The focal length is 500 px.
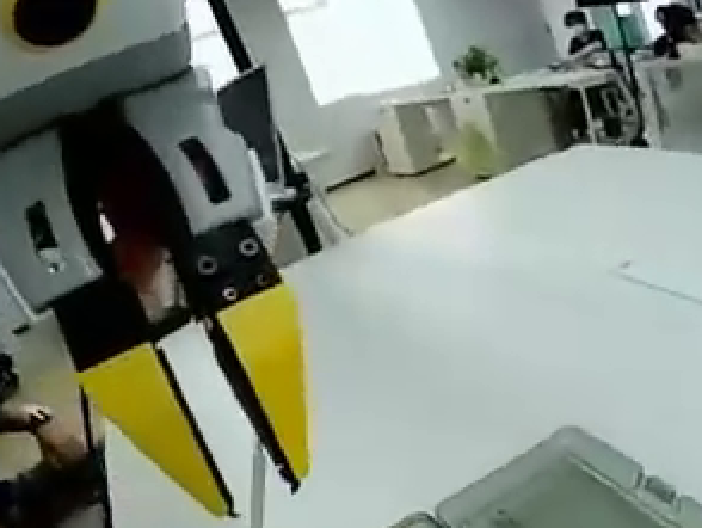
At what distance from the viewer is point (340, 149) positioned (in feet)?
15.911

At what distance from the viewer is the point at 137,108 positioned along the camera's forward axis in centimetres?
14.4

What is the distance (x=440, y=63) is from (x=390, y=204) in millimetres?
2083

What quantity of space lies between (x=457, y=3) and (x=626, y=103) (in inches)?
86.76

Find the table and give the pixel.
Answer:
(676, 359)

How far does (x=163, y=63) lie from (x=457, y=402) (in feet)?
1.147

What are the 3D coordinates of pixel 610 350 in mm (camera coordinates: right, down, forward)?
(238, 66, 409)

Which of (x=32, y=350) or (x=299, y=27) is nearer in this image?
(x=32, y=350)

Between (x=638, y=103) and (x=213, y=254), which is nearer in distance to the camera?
(x=213, y=254)

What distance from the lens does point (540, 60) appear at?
17.894 feet

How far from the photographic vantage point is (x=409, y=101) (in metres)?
4.713

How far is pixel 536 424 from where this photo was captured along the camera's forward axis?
353mm

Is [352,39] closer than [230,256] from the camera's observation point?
No

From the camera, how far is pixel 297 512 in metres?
0.326

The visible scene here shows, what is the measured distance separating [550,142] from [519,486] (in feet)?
14.044

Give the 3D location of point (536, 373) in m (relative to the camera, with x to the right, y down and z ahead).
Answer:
(0.164, 0.088, 0.411)

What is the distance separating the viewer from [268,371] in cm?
11.9

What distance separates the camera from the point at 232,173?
0.141m
